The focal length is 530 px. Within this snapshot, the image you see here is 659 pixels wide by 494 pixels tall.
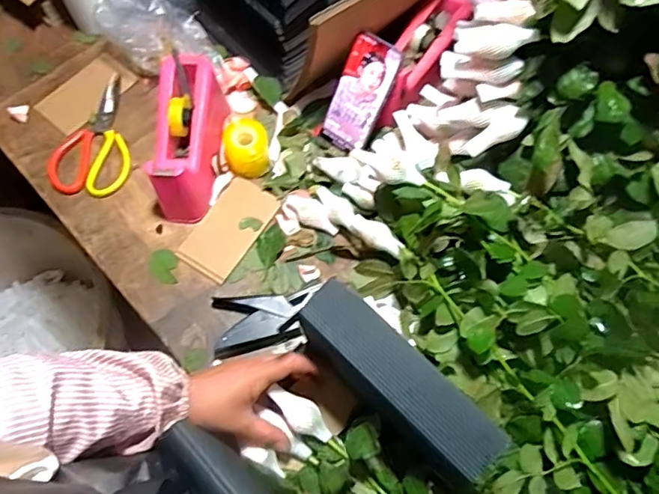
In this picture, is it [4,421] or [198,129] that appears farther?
[198,129]

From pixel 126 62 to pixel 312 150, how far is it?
1.059 feet

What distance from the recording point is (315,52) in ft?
2.236

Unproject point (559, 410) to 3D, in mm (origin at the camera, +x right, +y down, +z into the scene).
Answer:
(234, 167, 539)

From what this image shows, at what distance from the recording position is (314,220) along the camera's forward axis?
2.348 feet

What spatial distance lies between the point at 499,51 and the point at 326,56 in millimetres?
234

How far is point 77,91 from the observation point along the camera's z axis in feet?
2.645

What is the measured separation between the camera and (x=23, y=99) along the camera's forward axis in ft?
2.662

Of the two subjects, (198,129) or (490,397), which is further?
(198,129)

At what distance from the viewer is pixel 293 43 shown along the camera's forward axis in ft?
2.421

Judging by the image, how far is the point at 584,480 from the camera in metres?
0.551

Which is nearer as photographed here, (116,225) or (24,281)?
(116,225)

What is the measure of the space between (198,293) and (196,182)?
0.508ft

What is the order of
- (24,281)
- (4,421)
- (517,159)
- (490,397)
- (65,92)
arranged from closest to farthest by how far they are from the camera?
(4,421) → (490,397) → (517,159) → (65,92) → (24,281)

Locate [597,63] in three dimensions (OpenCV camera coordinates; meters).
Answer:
(0.281, -0.193, 0.555)

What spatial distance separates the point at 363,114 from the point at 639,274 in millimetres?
398

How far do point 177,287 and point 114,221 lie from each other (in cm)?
13.3

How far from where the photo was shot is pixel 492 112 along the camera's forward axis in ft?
2.031

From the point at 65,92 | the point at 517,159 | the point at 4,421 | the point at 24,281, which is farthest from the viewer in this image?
the point at 24,281

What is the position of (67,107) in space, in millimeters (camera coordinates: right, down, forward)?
(-394, -210, 796)

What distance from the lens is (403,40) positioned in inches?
30.13

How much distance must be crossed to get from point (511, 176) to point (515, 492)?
0.354m

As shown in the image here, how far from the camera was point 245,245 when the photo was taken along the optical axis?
2.362 feet
